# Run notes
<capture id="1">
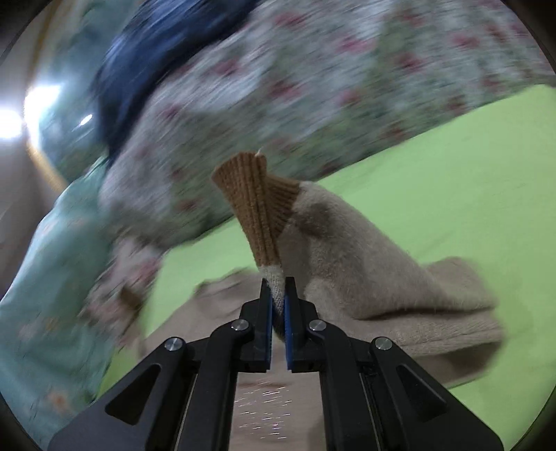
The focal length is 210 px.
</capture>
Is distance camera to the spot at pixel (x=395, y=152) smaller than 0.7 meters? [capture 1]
yes

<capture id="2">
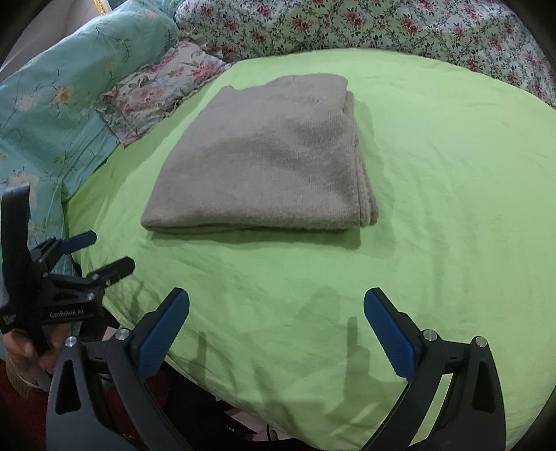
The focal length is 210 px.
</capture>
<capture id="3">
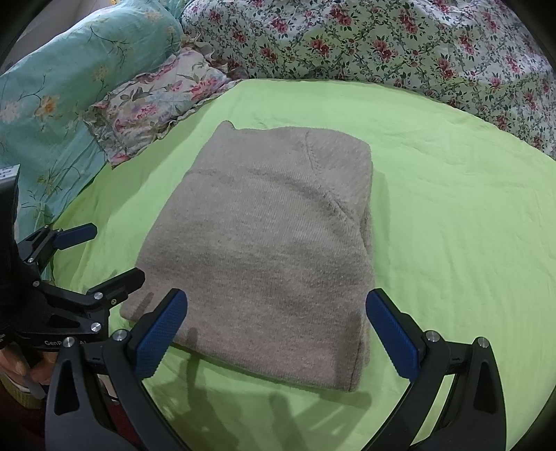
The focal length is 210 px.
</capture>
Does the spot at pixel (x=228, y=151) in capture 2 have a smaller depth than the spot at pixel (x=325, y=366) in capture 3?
no

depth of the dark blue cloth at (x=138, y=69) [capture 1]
approx. 0.28 meters

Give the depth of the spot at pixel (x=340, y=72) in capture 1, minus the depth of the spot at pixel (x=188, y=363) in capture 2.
0.11 meters

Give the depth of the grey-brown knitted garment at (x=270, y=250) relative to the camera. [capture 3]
approx. 0.17 meters

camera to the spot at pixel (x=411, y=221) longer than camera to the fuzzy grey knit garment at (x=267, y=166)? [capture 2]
no

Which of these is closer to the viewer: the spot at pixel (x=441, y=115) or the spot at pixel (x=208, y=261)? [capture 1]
the spot at pixel (x=441, y=115)

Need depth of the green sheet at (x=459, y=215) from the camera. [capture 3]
approx. 0.19 meters

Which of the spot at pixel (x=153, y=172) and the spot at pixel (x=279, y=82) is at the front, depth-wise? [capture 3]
the spot at pixel (x=153, y=172)

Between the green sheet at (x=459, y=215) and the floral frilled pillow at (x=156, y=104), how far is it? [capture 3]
approx. 0.66 meters

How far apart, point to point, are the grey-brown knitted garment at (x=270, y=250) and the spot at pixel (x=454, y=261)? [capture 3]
approx. 0.19 meters

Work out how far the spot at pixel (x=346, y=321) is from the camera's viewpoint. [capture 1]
approx. 0.12 meters

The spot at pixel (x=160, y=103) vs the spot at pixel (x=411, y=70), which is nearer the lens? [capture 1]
the spot at pixel (x=411, y=70)

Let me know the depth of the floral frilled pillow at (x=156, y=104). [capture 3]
approx. 0.43 meters

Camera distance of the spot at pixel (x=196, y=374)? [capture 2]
approx. 0.13 meters

